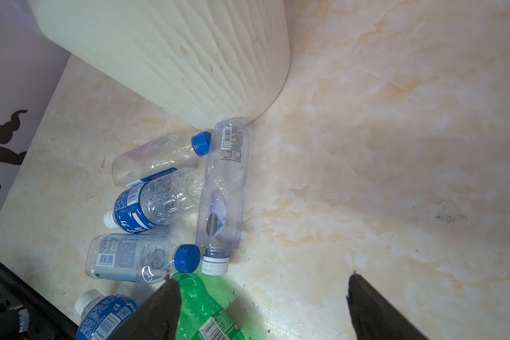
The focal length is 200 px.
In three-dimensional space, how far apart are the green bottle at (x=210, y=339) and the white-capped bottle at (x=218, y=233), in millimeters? 96 mm
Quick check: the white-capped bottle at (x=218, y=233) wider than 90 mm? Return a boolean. False
